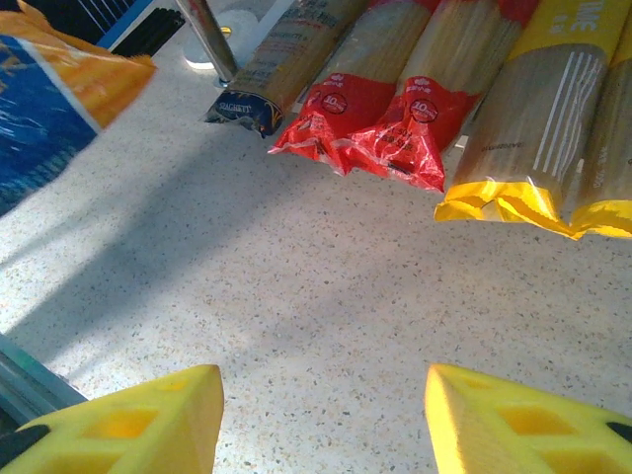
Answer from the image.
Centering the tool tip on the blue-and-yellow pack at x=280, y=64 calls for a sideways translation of 38 millimetres left.
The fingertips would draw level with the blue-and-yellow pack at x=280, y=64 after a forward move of 332 millimetres.
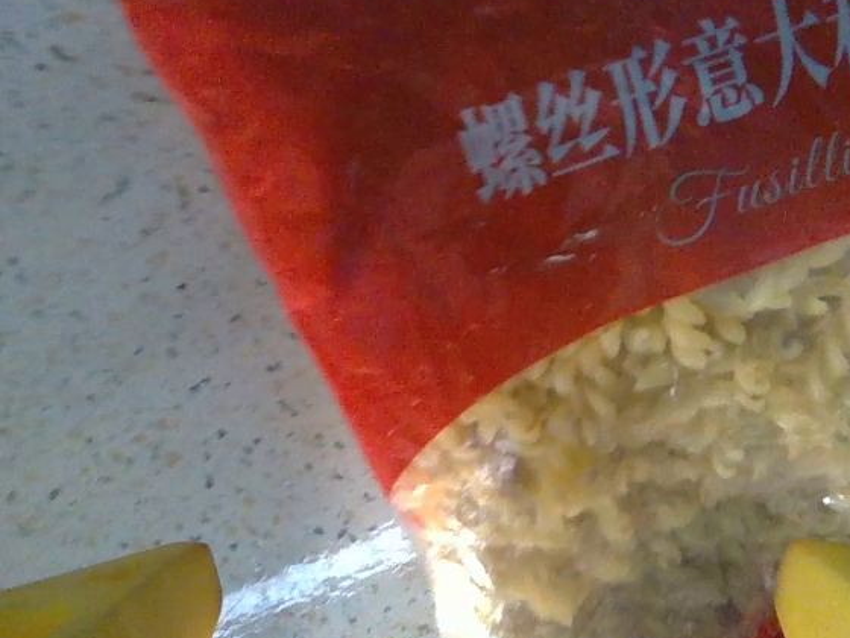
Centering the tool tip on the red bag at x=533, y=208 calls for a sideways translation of 5 millimetres right.
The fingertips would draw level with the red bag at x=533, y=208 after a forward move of 19 millimetres.
